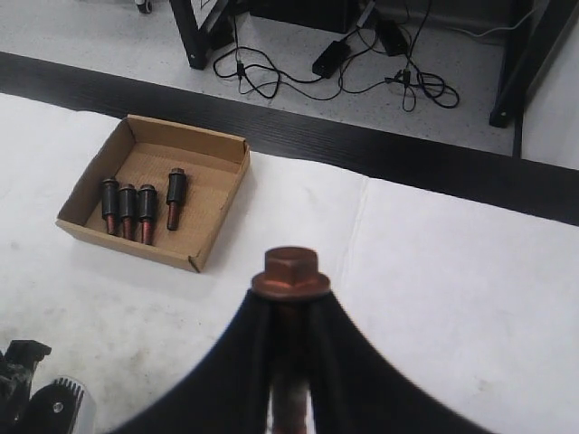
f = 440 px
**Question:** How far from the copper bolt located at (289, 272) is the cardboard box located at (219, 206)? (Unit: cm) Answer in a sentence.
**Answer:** Taking depth into account, the cardboard box located at (219, 206) and the copper bolt located at (289, 272) are 40.1 cm apart.

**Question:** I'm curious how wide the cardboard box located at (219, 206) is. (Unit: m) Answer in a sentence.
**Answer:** The true width of the cardboard box located at (219, 206) is 0.166 m.

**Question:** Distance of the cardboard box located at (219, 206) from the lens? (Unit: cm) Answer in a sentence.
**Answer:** Relative to the camera, the cardboard box located at (219, 206) sits at a depth of 50.2 cm.

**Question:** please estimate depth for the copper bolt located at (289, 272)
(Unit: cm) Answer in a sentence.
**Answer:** The camera is separated from the copper bolt located at (289, 272) by 10.9 cm.

